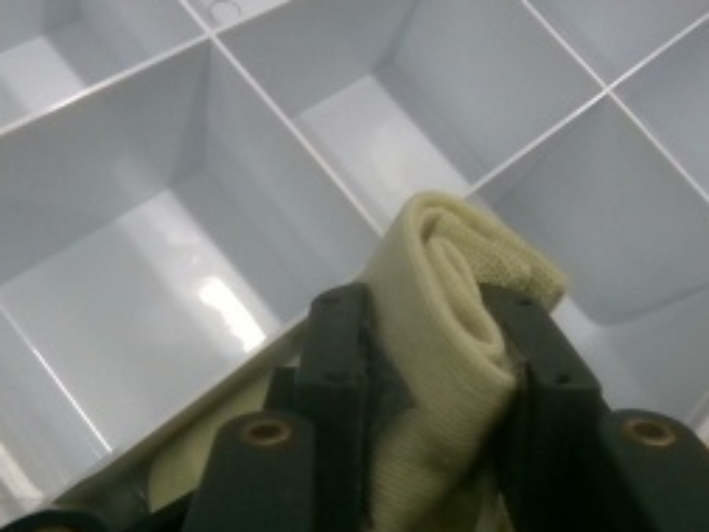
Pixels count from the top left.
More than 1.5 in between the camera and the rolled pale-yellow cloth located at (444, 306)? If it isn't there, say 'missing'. yep
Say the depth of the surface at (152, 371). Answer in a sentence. I'd say 6.2 in.
